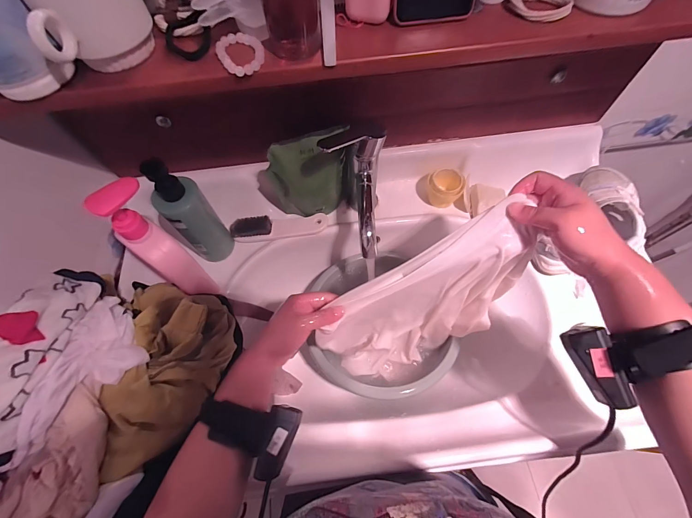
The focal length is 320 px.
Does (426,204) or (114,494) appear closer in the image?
(114,494)

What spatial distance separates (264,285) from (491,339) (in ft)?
1.37

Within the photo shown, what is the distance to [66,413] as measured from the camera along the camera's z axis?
1.009 feet

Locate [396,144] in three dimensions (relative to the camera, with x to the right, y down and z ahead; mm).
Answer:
(82, -185, 511)

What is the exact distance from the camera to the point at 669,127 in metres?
0.56

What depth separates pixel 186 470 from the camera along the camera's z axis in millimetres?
302

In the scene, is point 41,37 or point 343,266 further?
point 343,266

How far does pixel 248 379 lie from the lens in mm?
346

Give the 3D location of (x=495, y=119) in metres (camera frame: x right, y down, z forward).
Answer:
(0.230, -0.215, 0.487)

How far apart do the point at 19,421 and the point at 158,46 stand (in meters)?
0.36

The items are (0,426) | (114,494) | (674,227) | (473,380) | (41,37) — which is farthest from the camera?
(674,227)

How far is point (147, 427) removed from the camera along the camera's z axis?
1.090 feet

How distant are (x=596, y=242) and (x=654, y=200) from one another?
33.68 inches

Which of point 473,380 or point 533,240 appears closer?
point 533,240

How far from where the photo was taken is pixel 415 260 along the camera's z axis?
35.8cm

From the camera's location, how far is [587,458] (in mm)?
1000

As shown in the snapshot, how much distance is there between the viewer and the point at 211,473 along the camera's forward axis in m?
0.31

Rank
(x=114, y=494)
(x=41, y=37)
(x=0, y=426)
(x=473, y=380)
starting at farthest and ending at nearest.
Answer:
(x=473, y=380) > (x=114, y=494) > (x=0, y=426) > (x=41, y=37)

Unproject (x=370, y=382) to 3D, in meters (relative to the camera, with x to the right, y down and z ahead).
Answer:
(0.040, 0.207, 0.529)

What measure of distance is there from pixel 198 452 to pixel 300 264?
0.34 m

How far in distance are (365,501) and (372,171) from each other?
1.243 feet

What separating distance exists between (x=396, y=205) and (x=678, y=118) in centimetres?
49.8

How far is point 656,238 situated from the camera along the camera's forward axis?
87.7 centimetres
